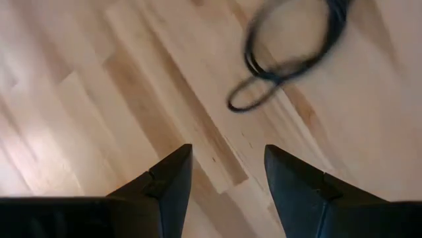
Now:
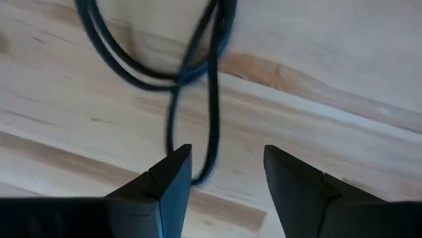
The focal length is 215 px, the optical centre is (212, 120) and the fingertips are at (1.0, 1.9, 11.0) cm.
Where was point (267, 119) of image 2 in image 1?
[287, 131]
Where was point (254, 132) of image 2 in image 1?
[275, 131]
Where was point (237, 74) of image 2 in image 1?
[291, 100]
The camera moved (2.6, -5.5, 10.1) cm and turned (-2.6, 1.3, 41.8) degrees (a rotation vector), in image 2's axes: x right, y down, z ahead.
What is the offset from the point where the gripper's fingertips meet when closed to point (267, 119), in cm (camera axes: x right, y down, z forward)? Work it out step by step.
Same point in image 1: (287, 131)
Lens distortion: small
With the camera's turn undone = (287, 131) rotated by (2.6, -1.3, -41.8) degrees = (267, 71)
Parallax in y = 71 − 119 = -48 px
Pixels from centre = 71 − 120 = -49 px
Depth = (focal length × move down − pixels from centre × move ahead) / parallax = (215 × (-5.5) − (-49) × 10.1) / (-48) = (-1182.5 − (-494.9)) / (-48) = -687.6 / (-48) = 14.3 cm
Right of the camera = (x − centre x) × depth / focal length = (267 − 212) × 14.3 / 215 = 3.7 cm
Down from the camera = (y − centre y) × depth / focal length = (119 − 120) × 14.3 / 215 = -0.1 cm
Offset = (right, down, depth) − fingertips = (3.7, -0.1, 14.3) − (1.0, 1.9, 11.0) = (2.7, -2.0, 3.3) cm
Is that point where the fingertips would close? no
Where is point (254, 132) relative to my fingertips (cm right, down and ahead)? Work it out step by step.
Same point in image 1: (275, 131)
Lens distortion: small
With the camera's turn undone = (275, 131) rotated by (2.6, -1.3, -41.8) degrees = (258, 79)
Parallax in y = 79 − 132 = -53 px
Pixels from centre = 79 − 120 = -41 px
Depth = (focal length × move down − pixels from centre × move ahead) / parallax = (215 × (-5.5) − (-41) × 10.1) / (-53) = (-1182.5 − (-414.1)) / (-53) = -768.4 / (-53) = 14.5 cm
Right of the camera = (x − centre x) × depth / focal length = (254 − 212) × 14.5 / 215 = 2.8 cm
Down from the camera = (y − centre y) × depth / focal length = (132 − 120) × 14.5 / 215 = 0.8 cm
Offset = (right, down, depth) − fingertips = (2.8, 0.8, 14.5) − (1.0, 1.9, 11.0) = (1.8, -1.1, 3.5) cm
Is that point where the fingertips would close? no
